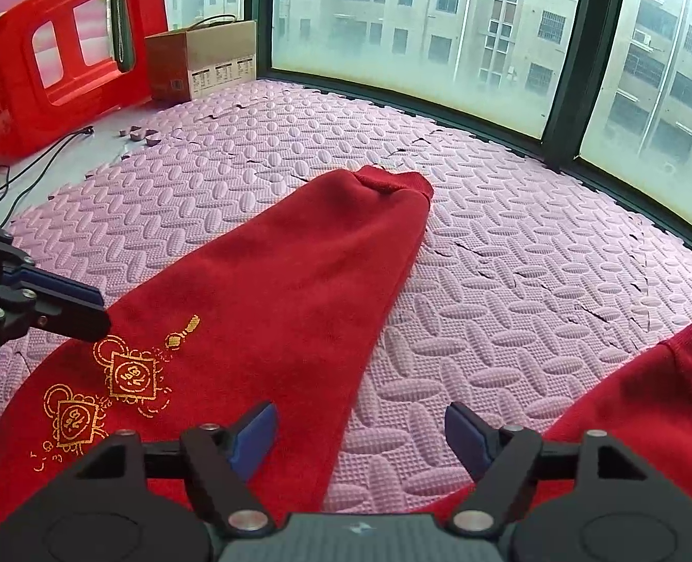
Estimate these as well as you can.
the spot at pixel column 98, row 109 depth: 58.1 cm
less depth (the spot at pixel column 585, row 177 vs the spot at pixel column 76, row 488): The spot at pixel column 76, row 488
spatial distance the spot at pixel column 585, row 177 to the spot at pixel column 52, row 286: 60.2 cm
